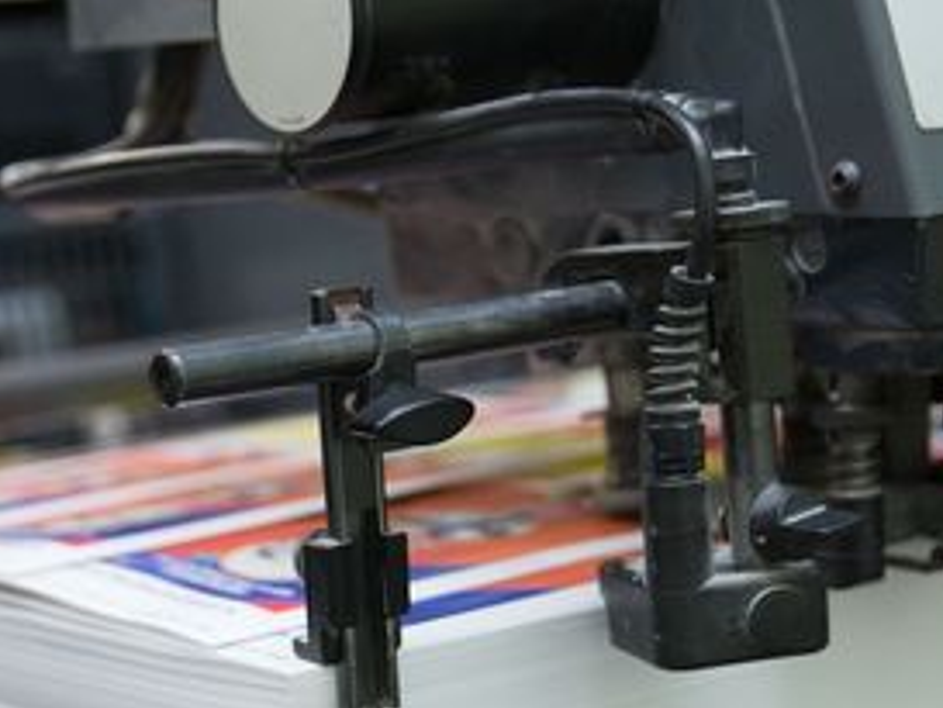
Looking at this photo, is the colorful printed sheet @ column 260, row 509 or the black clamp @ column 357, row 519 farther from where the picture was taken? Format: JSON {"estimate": "colorful printed sheet"}
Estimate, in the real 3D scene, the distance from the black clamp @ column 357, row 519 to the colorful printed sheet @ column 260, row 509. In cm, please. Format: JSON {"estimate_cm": 21.4}
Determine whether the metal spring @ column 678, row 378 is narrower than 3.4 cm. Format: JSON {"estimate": true}
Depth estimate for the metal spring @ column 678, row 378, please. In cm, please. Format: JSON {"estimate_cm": 124.2}
